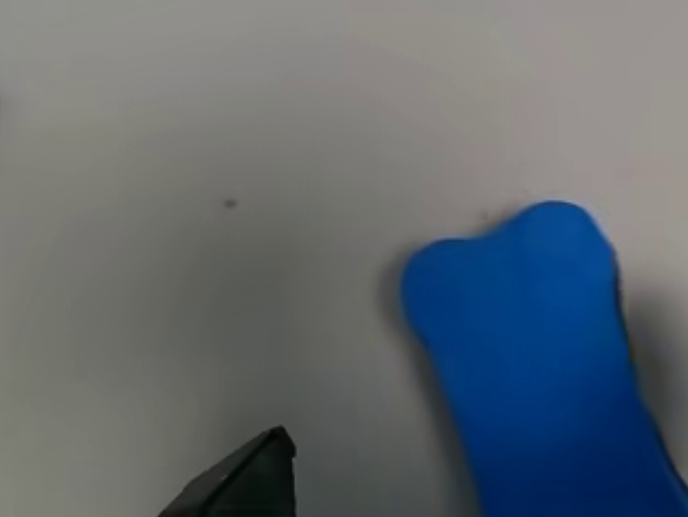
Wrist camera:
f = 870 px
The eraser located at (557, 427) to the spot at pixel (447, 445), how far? 22 millimeters
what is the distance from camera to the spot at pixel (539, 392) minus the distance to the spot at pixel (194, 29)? -26 millimeters
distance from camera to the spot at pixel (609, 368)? 133 millimeters
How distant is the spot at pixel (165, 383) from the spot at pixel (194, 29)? 63 millimeters
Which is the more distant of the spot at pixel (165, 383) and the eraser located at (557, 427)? the spot at pixel (165, 383)
